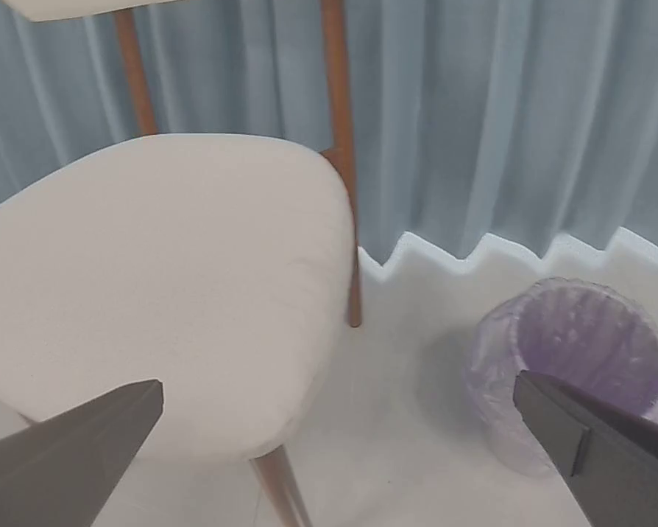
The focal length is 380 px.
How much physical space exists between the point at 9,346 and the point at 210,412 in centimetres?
15.6

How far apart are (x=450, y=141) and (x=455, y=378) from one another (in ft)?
1.450

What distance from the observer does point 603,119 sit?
0.643 meters

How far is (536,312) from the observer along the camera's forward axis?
0.496 metres

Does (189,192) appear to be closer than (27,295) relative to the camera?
No

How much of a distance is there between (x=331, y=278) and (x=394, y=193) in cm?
52.3

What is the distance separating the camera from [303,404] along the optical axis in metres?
0.205

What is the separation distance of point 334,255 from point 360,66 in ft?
1.423

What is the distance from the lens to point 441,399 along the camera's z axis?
63.9 centimetres

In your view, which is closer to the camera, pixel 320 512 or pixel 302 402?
pixel 302 402

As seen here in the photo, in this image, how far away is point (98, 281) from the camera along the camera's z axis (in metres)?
0.257

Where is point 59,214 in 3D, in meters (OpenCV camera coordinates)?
(-0.260, -0.038, 0.319)

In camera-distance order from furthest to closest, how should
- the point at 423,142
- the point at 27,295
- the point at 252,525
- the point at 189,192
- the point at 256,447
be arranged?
the point at 423,142 > the point at 252,525 > the point at 189,192 > the point at 27,295 > the point at 256,447

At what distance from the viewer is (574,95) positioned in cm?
58.2

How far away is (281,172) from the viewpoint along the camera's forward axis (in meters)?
0.357

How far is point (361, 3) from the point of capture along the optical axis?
498 mm

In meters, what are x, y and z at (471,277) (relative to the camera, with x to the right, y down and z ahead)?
(0.326, 0.038, 0.850)

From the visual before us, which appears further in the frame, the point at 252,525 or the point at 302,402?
the point at 252,525

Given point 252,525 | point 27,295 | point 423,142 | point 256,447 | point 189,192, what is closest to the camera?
point 256,447

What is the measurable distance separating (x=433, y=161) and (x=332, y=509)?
63.9 centimetres

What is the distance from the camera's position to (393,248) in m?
0.836

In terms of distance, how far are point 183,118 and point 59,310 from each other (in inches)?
21.04

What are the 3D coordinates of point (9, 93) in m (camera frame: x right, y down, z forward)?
(-0.732, -0.351, 0.642)
